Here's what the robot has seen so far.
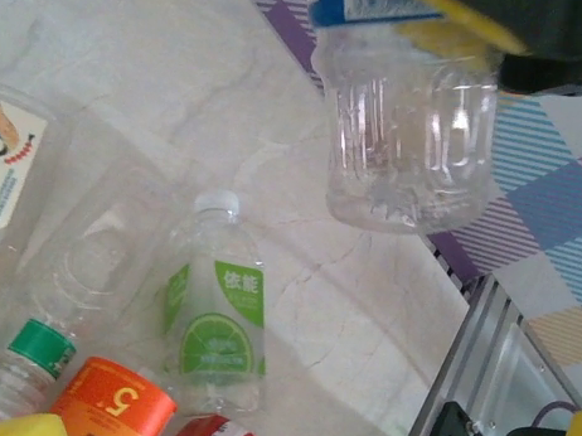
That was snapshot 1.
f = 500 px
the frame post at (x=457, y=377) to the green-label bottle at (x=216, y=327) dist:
12.9 inches
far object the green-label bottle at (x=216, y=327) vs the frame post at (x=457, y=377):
the frame post
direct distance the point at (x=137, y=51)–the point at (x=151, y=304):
8.6 inches
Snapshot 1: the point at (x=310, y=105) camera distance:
21.5 inches
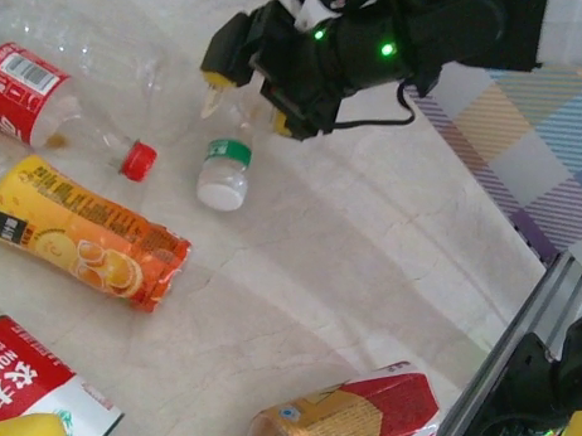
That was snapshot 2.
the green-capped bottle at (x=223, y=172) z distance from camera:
16.1 inches
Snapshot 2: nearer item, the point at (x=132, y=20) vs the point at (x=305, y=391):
the point at (x=305, y=391)
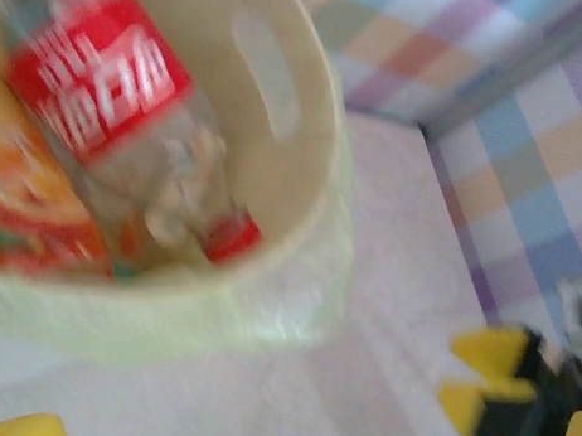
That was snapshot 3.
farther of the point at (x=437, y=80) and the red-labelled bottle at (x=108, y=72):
the point at (x=437, y=80)
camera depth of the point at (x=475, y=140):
37.4 inches
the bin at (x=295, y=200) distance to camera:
10.1 inches
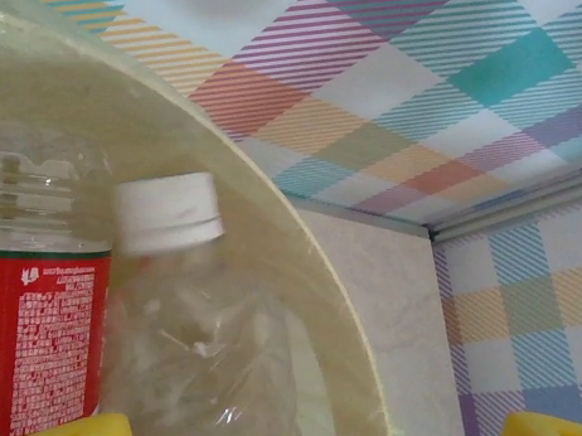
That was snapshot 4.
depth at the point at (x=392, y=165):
24.6 inches
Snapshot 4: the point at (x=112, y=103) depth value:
6.1 inches
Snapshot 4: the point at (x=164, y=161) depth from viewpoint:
6.8 inches
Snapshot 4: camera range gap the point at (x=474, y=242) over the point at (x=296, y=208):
8.8 inches
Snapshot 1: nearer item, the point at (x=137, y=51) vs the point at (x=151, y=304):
the point at (x=151, y=304)
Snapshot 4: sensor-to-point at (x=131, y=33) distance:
14.0 inches
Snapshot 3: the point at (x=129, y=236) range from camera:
9.2 inches
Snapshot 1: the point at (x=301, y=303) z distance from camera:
16.8 inches
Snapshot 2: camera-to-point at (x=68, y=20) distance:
16.8 inches
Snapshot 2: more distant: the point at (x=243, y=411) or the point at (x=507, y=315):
the point at (x=507, y=315)
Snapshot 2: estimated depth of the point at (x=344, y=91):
15.2 inches
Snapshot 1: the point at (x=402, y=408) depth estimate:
17.7 inches
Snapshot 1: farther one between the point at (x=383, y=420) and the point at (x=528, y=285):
the point at (x=528, y=285)
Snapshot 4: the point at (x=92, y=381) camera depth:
6.0 inches
